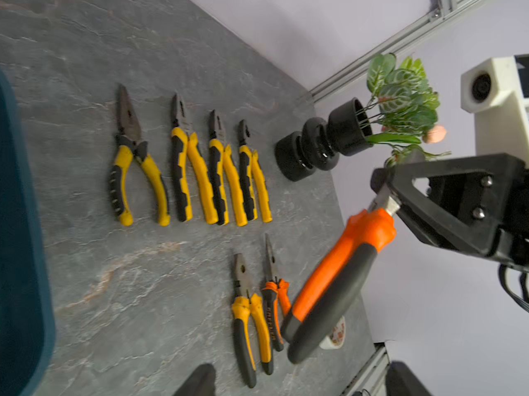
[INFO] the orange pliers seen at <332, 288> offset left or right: Right by 2.2 centimeters
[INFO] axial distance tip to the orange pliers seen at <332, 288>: 7.0 centimeters
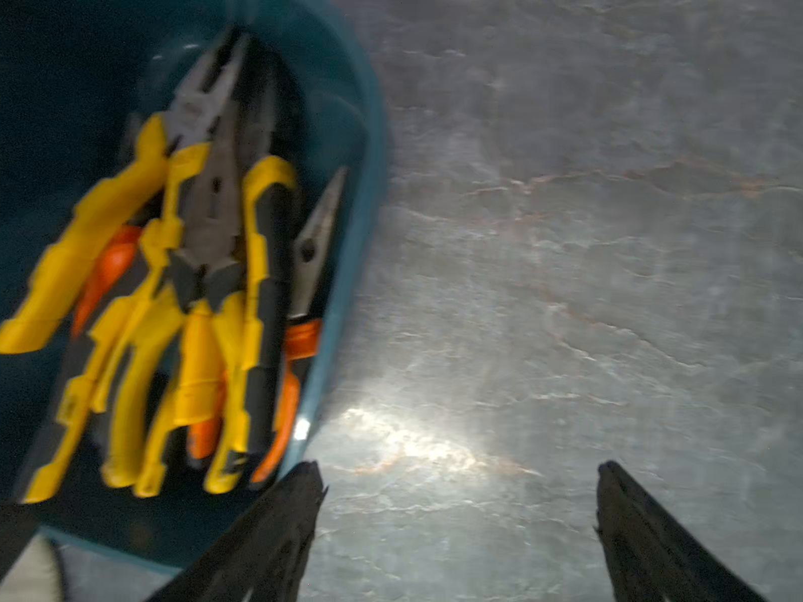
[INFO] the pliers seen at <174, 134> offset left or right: Left by 12.9 centimeters
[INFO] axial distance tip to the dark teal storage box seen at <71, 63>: 11.6 centimeters
